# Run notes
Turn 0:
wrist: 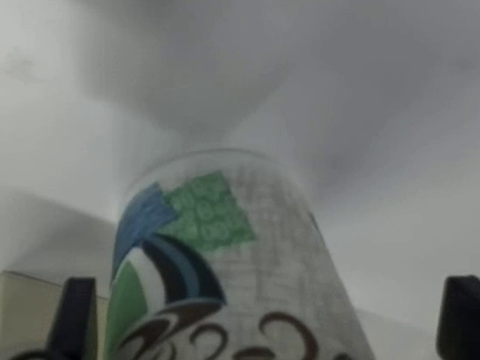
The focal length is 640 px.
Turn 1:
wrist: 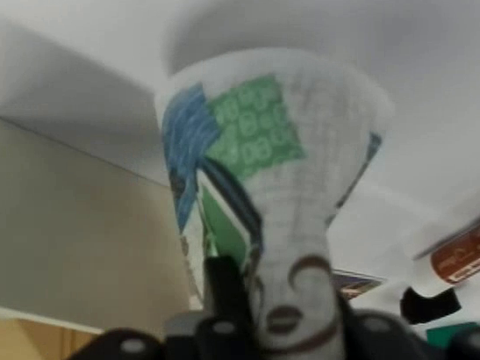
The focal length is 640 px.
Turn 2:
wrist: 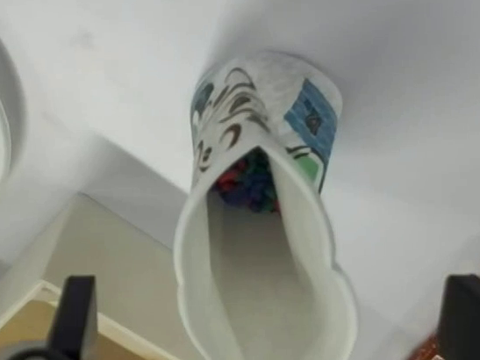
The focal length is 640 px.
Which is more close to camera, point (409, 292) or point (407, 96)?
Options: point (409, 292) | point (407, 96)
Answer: point (407, 96)
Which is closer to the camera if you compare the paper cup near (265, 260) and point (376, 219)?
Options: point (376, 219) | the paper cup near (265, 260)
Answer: the paper cup near (265, 260)
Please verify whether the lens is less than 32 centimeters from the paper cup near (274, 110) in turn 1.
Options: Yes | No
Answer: Yes
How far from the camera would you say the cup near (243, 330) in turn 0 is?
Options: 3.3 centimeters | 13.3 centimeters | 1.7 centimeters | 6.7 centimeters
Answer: 13.3 centimeters
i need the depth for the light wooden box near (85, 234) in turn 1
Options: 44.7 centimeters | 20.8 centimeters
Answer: 20.8 centimeters
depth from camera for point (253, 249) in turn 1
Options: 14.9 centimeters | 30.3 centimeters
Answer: 14.9 centimeters
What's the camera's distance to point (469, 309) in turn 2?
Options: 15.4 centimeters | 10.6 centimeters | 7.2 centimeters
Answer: 15.4 centimeters
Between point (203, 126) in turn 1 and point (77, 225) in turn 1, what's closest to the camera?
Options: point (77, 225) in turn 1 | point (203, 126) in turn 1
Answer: point (203, 126) in turn 1
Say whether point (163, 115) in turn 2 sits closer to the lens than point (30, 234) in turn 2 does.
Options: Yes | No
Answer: Yes
